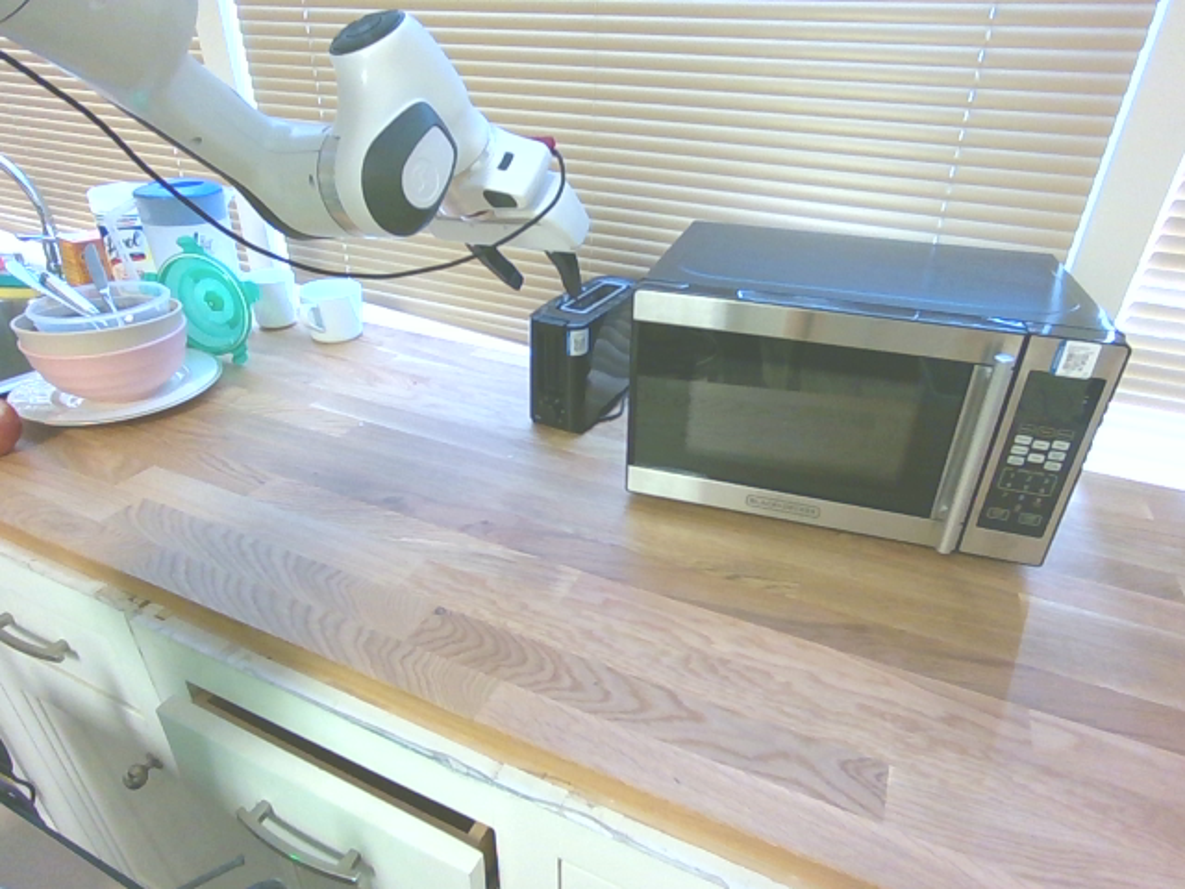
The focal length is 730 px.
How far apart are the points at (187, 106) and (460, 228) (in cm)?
29.2
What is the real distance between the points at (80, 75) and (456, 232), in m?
0.397
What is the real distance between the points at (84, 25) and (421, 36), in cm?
25.9
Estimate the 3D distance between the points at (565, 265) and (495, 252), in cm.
9.8
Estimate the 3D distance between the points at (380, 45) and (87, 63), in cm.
21.5
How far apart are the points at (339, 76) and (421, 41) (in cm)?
7.0
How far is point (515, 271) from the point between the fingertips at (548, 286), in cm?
4.4
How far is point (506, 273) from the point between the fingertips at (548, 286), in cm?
5.2
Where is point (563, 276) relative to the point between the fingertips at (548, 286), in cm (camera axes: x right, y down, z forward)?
2.0, 0.2, -5.8
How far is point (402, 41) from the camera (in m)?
0.569
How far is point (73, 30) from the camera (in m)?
0.387
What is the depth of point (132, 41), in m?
0.404
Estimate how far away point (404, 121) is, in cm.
57.5
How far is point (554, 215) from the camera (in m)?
0.688
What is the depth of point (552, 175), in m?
0.691
